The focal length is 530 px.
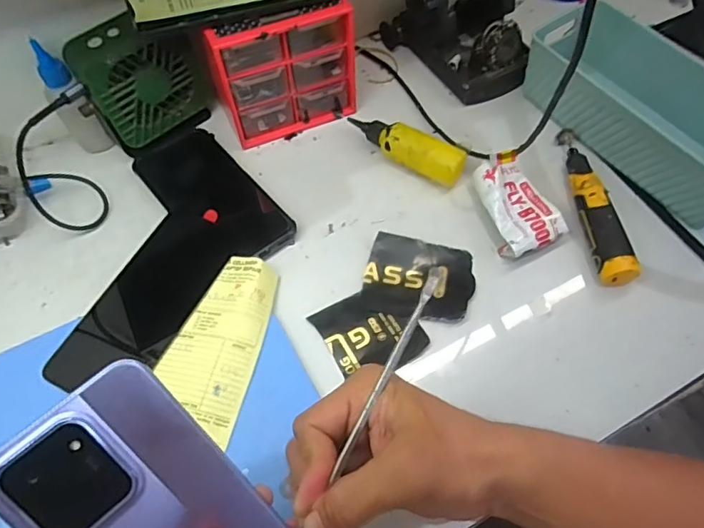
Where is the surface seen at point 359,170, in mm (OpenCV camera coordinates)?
(8, -90, 515)

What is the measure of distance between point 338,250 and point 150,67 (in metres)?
0.229

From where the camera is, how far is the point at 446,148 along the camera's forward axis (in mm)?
484

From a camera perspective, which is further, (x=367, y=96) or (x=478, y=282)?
(x=367, y=96)

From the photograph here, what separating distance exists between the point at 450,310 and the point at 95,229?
12.63 inches

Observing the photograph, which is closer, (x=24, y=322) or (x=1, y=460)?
(x=1, y=460)

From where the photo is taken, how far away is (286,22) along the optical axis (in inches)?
17.71

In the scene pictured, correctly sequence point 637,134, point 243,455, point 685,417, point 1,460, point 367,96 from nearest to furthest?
1. point 1,460
2. point 243,455
3. point 637,134
4. point 367,96
5. point 685,417

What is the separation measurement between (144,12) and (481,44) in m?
0.319

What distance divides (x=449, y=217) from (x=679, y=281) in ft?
0.686

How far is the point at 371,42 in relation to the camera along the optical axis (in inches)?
24.31

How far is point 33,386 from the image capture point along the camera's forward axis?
417 mm

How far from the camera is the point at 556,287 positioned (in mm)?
448

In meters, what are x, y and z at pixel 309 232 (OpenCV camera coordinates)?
(-0.037, -0.029, 0.485)

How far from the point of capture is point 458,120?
553mm

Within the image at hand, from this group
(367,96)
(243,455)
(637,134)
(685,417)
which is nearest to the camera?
(243,455)

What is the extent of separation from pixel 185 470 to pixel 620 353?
0.335m

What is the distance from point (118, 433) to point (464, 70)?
19.17 inches

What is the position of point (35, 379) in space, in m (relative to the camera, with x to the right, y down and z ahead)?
(-0.237, 0.087, 0.419)

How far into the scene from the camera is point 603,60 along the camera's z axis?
1.837 ft

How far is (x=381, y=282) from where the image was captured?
1.490 ft

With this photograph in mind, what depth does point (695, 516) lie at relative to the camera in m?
0.310

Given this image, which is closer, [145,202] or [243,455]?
[243,455]
